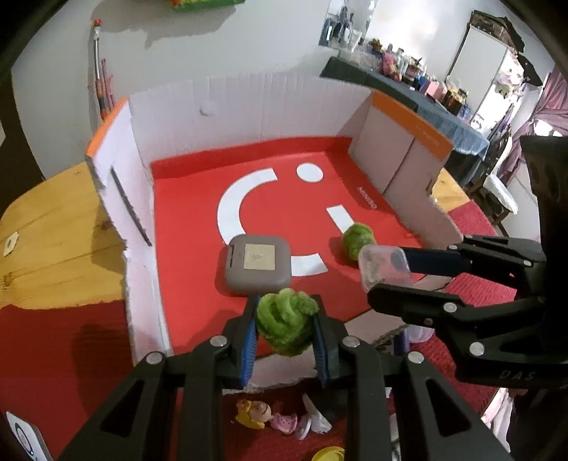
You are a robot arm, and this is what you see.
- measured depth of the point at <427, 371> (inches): 2.2
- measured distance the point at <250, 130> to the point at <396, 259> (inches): 7.5
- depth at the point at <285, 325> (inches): 3.7
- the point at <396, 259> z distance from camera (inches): 4.9
